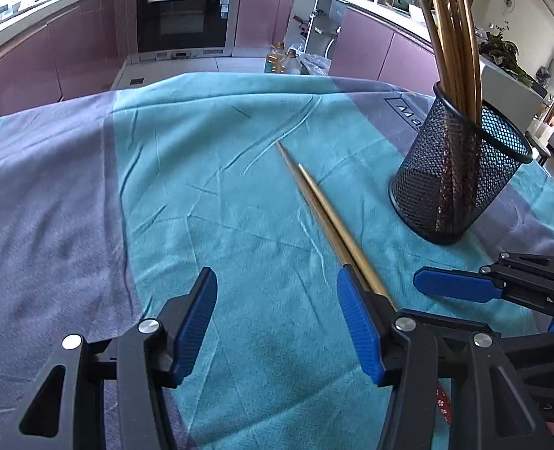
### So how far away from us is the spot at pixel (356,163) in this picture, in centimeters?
Somewhere near 22.6 centimeters.

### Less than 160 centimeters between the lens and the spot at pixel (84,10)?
Yep.

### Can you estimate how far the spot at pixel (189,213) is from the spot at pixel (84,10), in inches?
I get 54.2 inches.

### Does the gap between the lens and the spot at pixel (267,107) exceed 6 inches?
Yep.

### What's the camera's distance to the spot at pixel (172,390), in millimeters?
It's about 107 millimeters away.

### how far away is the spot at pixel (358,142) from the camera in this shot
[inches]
It's about 9.8 inches away.

